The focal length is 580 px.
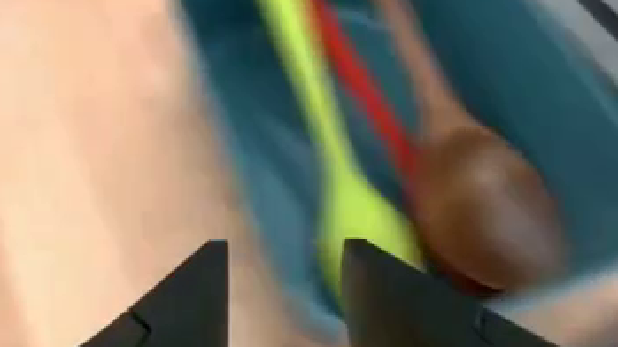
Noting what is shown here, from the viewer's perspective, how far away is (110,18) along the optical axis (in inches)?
12.38

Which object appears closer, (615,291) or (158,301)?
(158,301)

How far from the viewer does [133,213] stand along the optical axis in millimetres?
264

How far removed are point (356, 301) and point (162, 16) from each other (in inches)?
10.54

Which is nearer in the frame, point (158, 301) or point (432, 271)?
point (158, 301)

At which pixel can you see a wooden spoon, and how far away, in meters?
[473,188], 0.257 meters

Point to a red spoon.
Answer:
[363,91]

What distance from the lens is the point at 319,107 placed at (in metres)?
0.253

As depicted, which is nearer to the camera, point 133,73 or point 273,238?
point 273,238

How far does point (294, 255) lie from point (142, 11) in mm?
168

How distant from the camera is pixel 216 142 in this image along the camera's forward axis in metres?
0.290

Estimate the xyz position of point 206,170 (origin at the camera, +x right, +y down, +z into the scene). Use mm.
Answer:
(-52, -1, 282)

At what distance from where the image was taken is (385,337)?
0.085m

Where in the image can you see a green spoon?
(323, 146)

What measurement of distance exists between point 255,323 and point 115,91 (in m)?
0.141

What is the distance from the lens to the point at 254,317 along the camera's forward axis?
0.253 m

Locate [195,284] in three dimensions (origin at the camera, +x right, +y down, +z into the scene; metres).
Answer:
(-0.017, 0.016, 0.082)

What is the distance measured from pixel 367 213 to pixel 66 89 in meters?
0.169

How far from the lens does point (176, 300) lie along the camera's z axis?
76 millimetres

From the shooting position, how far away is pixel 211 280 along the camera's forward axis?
84mm
